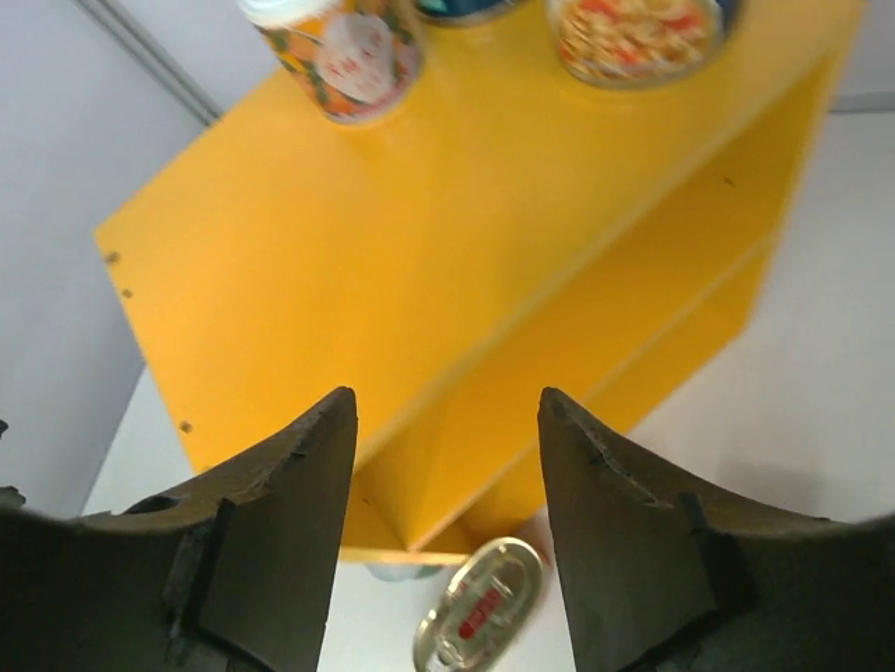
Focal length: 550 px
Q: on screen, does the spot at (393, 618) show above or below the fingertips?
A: below
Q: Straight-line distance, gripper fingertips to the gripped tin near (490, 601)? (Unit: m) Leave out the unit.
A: 0.388
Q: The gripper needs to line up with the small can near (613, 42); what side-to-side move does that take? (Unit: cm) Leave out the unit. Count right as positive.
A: +6.8
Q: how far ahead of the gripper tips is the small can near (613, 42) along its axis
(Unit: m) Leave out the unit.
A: 0.150
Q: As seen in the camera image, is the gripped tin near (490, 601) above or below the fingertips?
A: below
